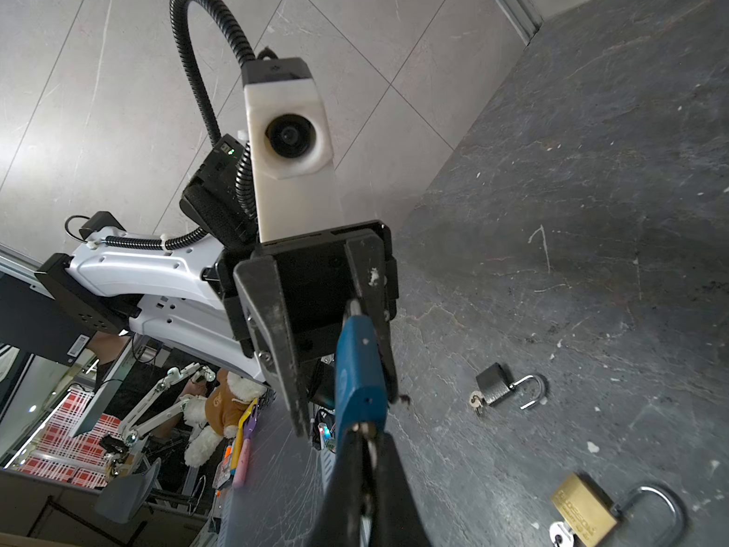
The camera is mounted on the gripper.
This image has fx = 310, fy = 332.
Does a band rising from the image's bottom edge touch the brass padlock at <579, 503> before it touches the small silver key at <476, 400>?
Answer:
Yes
Say the brass padlock is blown leftward. Does it drift toward the edge or the middle of the image?
Answer:
The middle
Fill the blank with left or right so the sentence is incorrect for the camera view: 'The gripper is not to the ___ of the brass padlock.'
Answer:
Left
If the photo were read like a map with north at the top, which of the brass padlock or the small silver key at <476, 400> would be further south?
Answer:
The brass padlock
